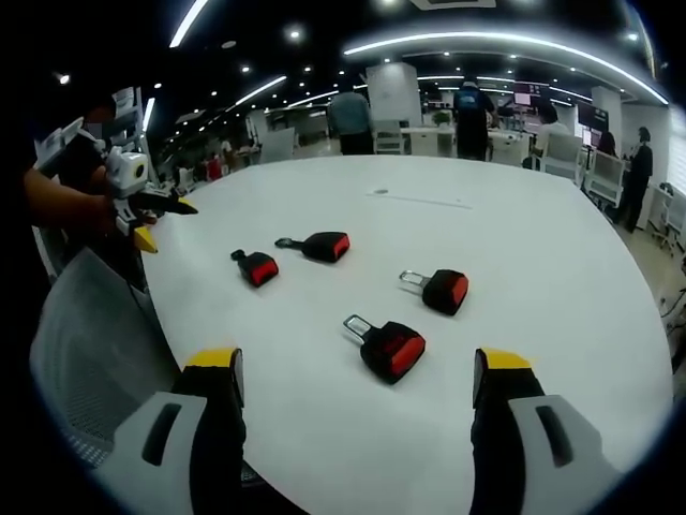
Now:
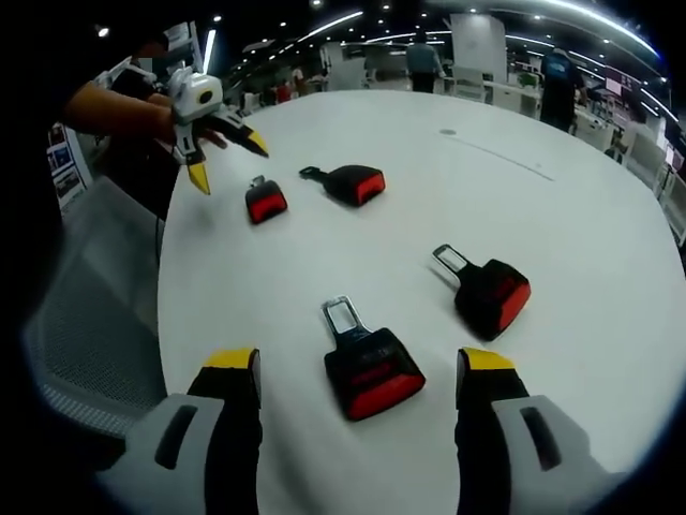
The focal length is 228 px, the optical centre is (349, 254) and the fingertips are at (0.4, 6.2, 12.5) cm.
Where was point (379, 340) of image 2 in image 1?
[389, 328]
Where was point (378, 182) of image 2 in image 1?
[345, 242]
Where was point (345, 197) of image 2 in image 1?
[323, 257]
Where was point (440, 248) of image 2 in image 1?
[402, 273]
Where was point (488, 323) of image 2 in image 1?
[447, 304]
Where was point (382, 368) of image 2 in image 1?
[399, 339]
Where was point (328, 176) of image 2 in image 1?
[304, 243]
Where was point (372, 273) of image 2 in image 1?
[363, 299]
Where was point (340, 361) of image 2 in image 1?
[371, 344]
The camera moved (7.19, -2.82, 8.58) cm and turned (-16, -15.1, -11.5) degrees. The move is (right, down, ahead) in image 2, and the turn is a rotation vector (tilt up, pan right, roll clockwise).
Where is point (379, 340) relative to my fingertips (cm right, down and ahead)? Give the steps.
Same point in image 1: (389, 328)
Lens distortion: small
With the camera's turn undone = (389, 328) rotated by (16, 15.1, 11.5) degrees = (441, 278)
Disparity in x = 441 − 379 = 62 px
Pixels from centre = 441 − 349 = 92 px
Depth = (focal length × move right − pixels from centre × move ahead) / disparity = (228 × 7.19 − 92 × 8.58) / 62 = (1639.32 − 789.36) / 62 = 849.96 / 62 = 13.7 cm
Right of the camera ≈ 2.0 cm
Down from the camera ≈ 5.5 cm
Offset = (right, down, depth) − fingertips = (2.0, 5.5, 13.7) − (0.4, 6.2, 12.5) = (1.6, -0.7, 1.2) cm
Between the fingers? maybe
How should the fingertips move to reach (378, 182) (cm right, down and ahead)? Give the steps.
Same point in image 1: (345, 242)
Lens distortion: small
With the camera's turn undone = (345, 242) rotated by (16, 15.1, 11.5) degrees = (417, 180)
Disparity in x = 417 − 378 = 39 px
Pixels from centre = 417 − 349 = 68 px
Depth = (focal length × move right − pixels from centre × move ahead) / disparity = (228 × 7.19 − 68 × 8.58) / 39 = (1639.32 − 583.44) / 39 = 1055.88 / 39 = 27.1 cm
Right of the camera ≈ 3.7 cm
Down from the camera ≈ -8.9 cm
Offset = (right, down, depth) − fingertips = (3.7, -8.9, 27.1) − (0.4, 6.2, 12.5) = (3.3, -15.1, 14.6) cm
Between the fingers? no
